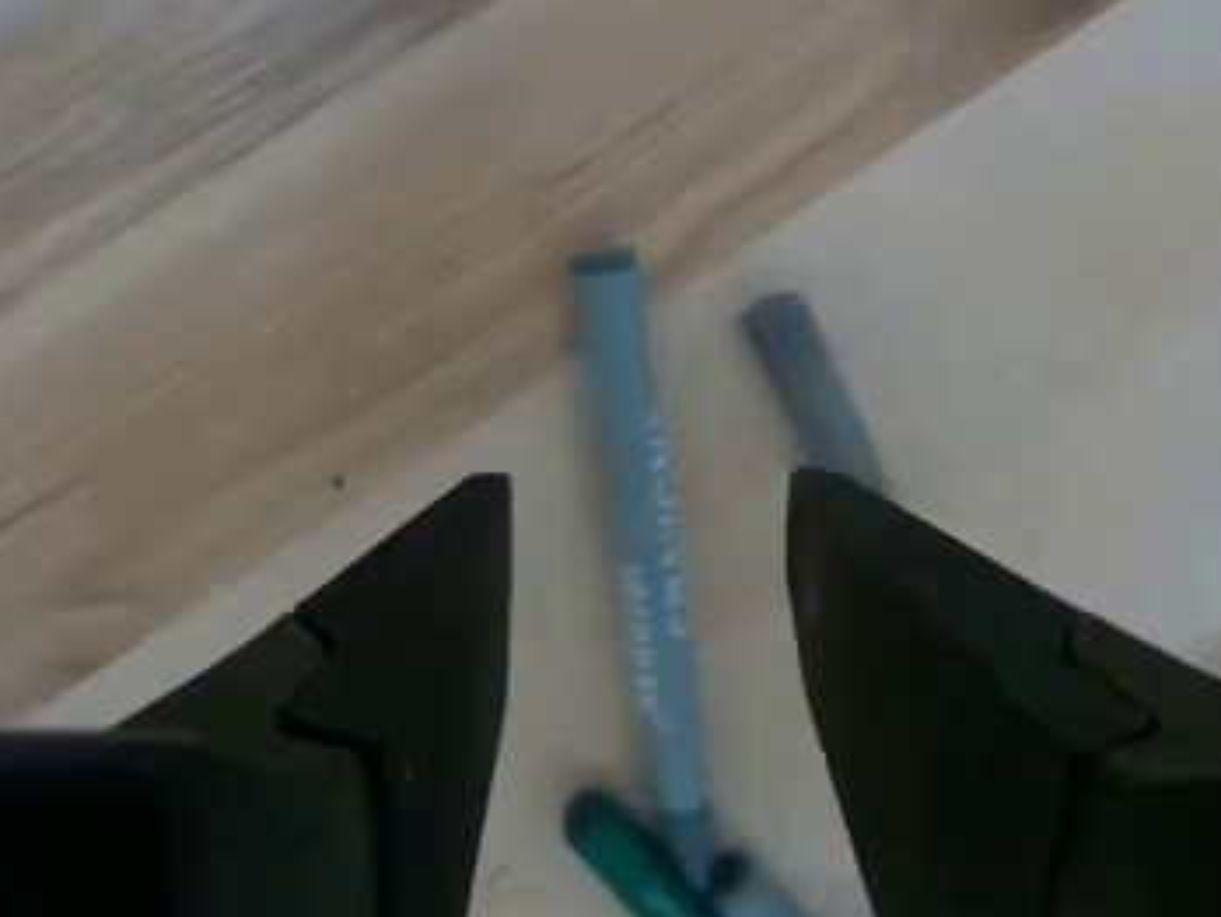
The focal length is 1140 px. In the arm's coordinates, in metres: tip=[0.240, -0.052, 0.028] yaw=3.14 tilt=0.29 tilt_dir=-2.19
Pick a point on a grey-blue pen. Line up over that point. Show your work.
Grey-blue pen: at (627, 421)
Spot straight below the gripper: (581, 441)
Offset right in the picture ≈ 0.006 m
Offset up in the picture ≈ 0.003 m
Picture right, in the arm's axes = (cos(yaw), sin(yaw)) = (cos(3.14), sin(3.14)) = (-1.000, 0.002)
Picture up, in the arm's axes = (-sin(yaw), cos(yaw)) = (-0.002, -1.000)
Move = offset right × picture right + offset up × picture up = 0.006 × (-1.000, 0.002) + 0.003 × (-0.002, -1.000) = (-0.006, -0.003) m
New position = tip + move = (0.240, -0.052) + (-0.006, -0.003) = (0.234, -0.055) m
Distance to move = √((-0.006)² + (-0.003)²) = 0.007 m
Lined up before moving (within 0.02 m)? 0.007 < 0.02, so yes
